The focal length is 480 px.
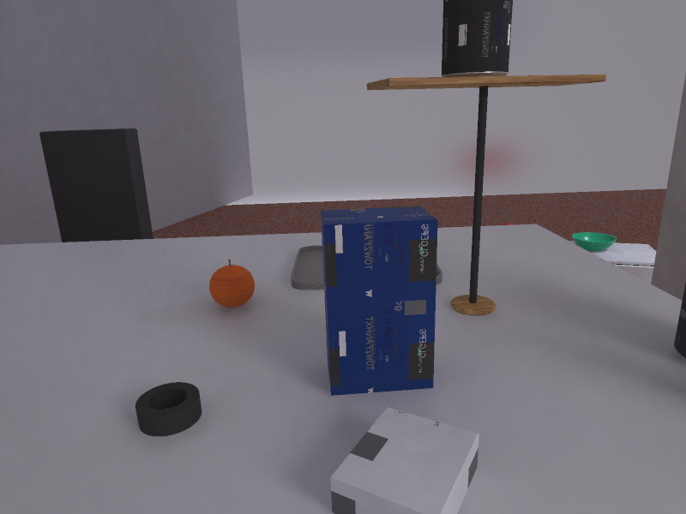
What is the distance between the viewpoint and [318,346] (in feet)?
1.785

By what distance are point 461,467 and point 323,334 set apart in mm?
283

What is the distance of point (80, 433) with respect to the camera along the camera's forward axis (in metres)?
0.407

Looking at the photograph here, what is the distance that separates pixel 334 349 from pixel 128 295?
42.4 centimetres

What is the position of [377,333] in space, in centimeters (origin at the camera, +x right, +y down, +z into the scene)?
(3.1, 6.9, 43.4)

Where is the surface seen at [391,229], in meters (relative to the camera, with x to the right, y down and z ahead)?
(0.041, -0.024, 0.407)

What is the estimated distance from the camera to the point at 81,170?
1331 mm

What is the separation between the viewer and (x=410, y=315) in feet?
1.415

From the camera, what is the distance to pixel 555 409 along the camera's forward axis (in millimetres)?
417

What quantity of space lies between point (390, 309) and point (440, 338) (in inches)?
5.94

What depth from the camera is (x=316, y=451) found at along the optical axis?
1.231 ft

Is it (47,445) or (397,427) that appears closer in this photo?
(397,427)

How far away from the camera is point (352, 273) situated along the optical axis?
41.5cm

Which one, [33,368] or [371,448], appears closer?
[371,448]

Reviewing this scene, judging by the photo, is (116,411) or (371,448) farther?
(116,411)

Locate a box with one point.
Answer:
(380, 298)

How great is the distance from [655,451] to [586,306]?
0.290m

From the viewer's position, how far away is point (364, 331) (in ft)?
1.416
